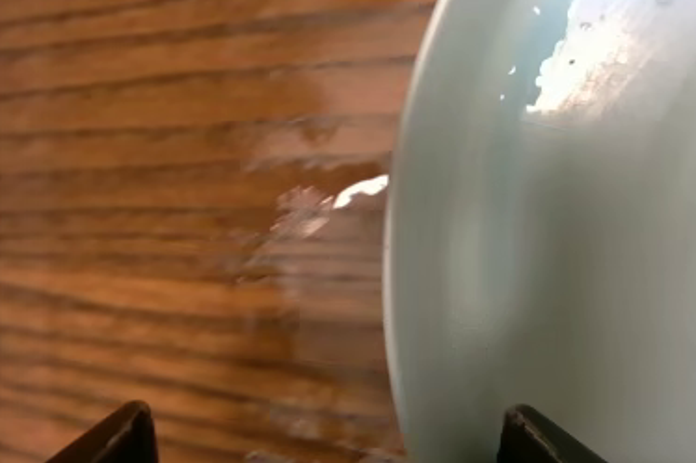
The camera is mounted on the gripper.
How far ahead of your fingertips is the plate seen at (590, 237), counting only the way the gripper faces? Around 17mm
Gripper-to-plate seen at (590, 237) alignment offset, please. Right: 44mm, up: 27mm
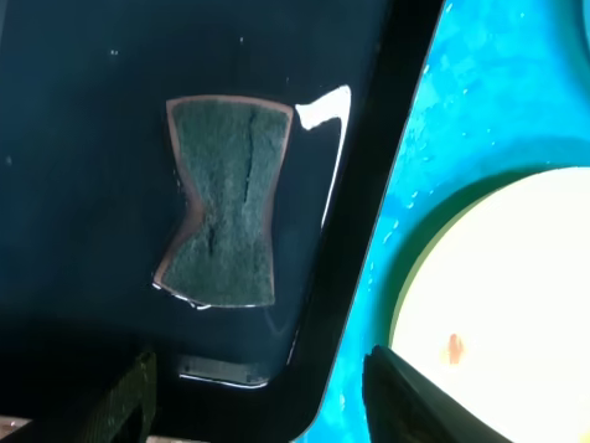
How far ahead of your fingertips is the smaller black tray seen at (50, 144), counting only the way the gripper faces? Around 105mm
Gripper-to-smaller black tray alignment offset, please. Left: 95mm, up: 24mm
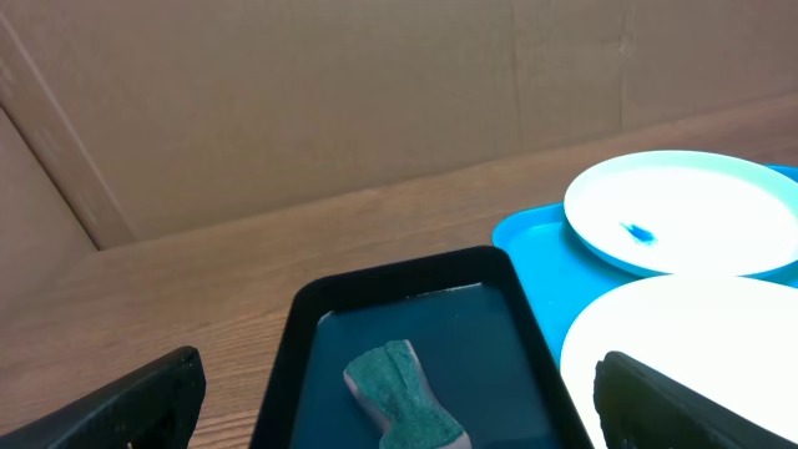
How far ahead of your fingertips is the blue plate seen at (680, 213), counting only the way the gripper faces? Around 271mm
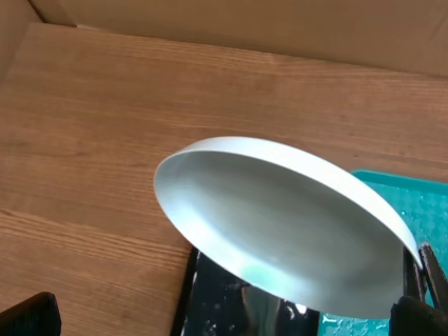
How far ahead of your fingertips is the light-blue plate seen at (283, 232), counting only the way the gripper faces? Around 150mm
